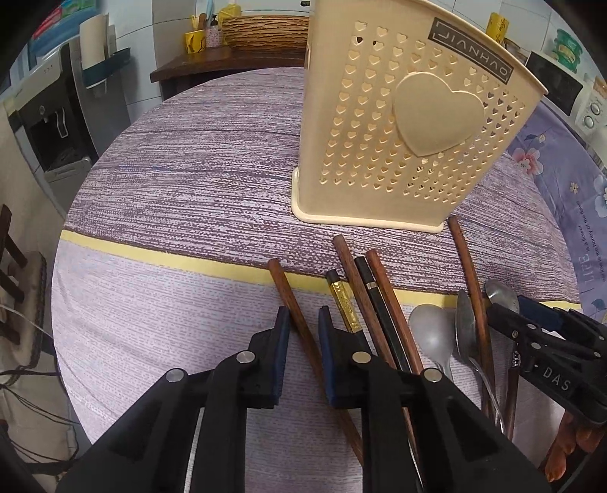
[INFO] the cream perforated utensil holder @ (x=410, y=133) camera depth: 0.099 meters
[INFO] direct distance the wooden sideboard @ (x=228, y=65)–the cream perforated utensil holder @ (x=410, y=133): 0.675 meters
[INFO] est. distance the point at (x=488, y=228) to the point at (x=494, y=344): 0.128 meters
